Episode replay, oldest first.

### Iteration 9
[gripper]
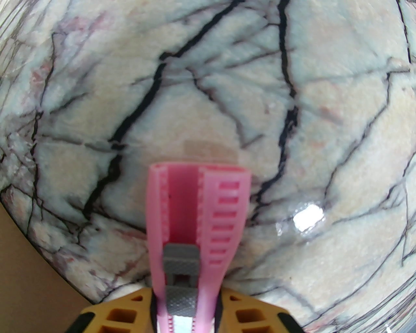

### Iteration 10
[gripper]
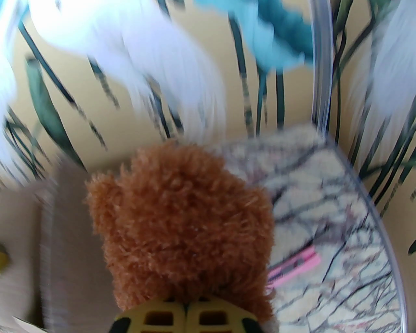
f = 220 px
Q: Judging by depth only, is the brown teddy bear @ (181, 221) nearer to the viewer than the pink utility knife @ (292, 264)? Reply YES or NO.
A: YES
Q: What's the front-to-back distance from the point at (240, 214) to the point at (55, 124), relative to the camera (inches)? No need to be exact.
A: 14 in more distance.
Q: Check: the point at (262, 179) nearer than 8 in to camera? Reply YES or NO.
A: NO
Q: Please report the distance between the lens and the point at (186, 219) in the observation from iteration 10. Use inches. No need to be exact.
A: Looks like 3 in.
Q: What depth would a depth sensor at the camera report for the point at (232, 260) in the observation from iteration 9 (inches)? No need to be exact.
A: 3 in from the camera.
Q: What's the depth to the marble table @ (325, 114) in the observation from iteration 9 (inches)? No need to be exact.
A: Somewhere near 3 in.
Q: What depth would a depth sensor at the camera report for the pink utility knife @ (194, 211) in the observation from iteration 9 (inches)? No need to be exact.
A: 3 in, roughly.
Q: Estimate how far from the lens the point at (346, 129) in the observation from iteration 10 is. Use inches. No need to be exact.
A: Close to 16 in.
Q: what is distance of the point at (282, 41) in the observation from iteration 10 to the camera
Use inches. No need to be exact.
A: About 15 in from the camera.
